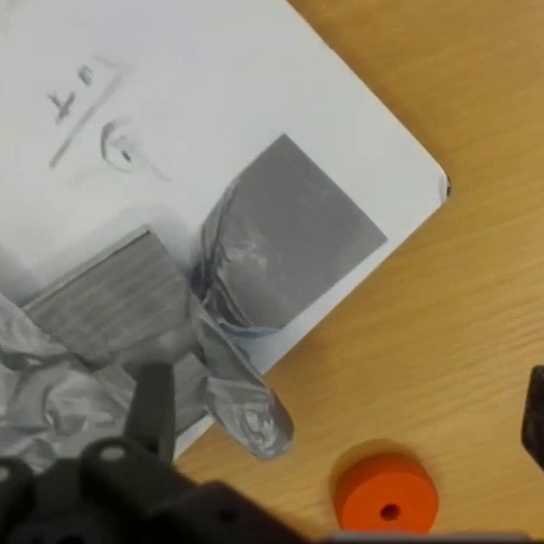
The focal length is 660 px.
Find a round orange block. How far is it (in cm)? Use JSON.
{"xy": [387, 492], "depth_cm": 23.2}
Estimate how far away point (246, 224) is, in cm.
20.2
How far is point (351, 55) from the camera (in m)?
0.188
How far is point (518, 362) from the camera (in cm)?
22.8
